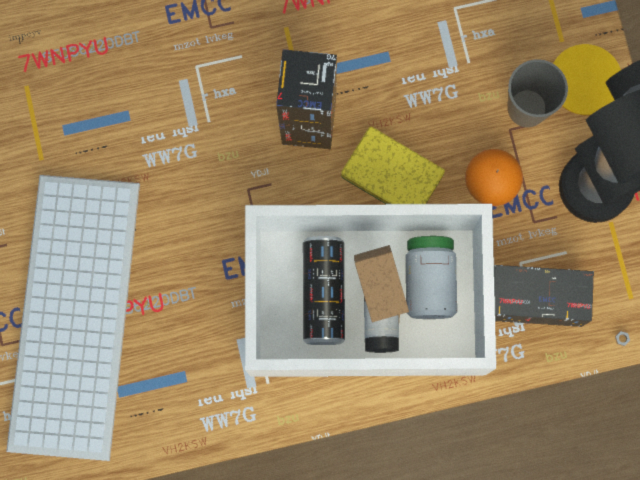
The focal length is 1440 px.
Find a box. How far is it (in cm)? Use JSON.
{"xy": [380, 283], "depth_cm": 170.7}
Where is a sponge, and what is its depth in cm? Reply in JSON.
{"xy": [391, 171], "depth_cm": 185.3}
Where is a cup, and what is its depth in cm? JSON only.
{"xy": [535, 92], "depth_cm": 189.1}
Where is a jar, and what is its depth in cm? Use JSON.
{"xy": [431, 277], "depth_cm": 178.9}
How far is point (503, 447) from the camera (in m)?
2.752
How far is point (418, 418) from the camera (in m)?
2.762
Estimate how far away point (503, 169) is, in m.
1.810
